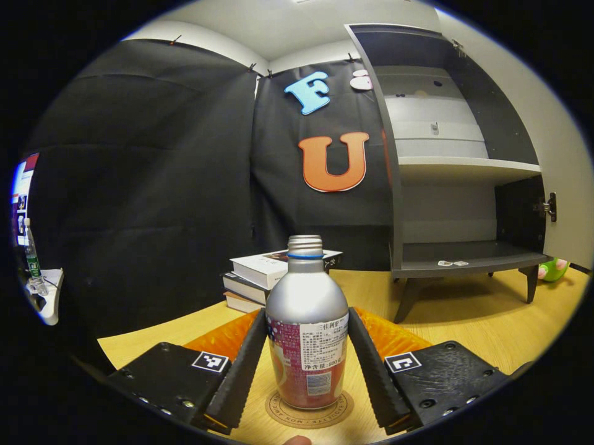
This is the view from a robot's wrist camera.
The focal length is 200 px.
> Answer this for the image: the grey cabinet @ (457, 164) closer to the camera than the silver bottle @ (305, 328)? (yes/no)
no
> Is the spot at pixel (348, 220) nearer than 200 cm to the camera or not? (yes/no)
yes
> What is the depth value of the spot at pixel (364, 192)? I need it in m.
Maybe 0.707 m.
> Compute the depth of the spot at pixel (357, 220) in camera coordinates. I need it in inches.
Somewhere near 28.2 in.
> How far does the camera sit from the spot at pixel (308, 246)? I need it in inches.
I'd say 4.6 in.
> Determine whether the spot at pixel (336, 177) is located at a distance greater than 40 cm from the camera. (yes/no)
yes
